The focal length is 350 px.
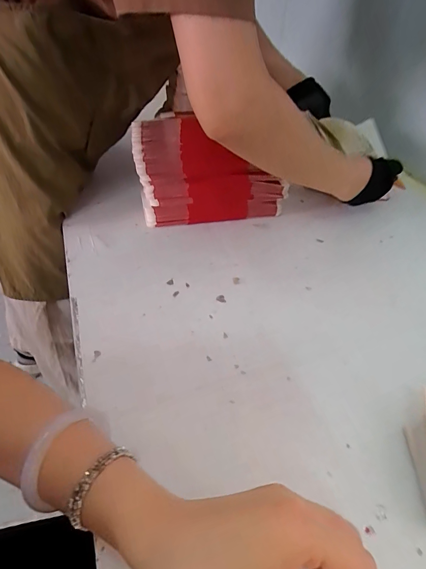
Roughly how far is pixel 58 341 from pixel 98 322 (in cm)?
36.2

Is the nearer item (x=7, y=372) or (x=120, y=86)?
(x=7, y=372)

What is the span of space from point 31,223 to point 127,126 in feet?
0.760

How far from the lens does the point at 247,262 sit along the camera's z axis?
1.633ft

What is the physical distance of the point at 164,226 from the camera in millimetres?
548

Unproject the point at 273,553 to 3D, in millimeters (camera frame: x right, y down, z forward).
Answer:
(29, 132, 170)

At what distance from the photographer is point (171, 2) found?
0.368 metres

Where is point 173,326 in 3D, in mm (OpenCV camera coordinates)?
(-45, 48, 400)

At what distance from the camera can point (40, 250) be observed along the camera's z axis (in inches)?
21.78

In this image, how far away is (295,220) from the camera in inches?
22.60

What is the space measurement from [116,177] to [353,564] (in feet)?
2.044

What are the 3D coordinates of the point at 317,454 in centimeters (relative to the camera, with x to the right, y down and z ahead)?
(9.2, 14.9, 30.4)

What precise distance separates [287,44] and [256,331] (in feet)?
3.623

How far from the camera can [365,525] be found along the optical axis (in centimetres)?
26.5

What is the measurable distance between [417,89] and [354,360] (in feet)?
2.068

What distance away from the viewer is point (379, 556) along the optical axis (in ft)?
0.828

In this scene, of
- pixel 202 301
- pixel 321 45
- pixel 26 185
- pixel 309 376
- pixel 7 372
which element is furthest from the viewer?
pixel 321 45

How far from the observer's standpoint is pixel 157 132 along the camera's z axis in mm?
443

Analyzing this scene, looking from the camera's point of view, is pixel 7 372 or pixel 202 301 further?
pixel 202 301

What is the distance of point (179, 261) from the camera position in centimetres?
48.3

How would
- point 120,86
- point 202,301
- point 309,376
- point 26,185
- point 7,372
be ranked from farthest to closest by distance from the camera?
point 120,86, point 26,185, point 202,301, point 309,376, point 7,372

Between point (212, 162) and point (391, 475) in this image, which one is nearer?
point (391, 475)

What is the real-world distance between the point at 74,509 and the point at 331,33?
1.417 m
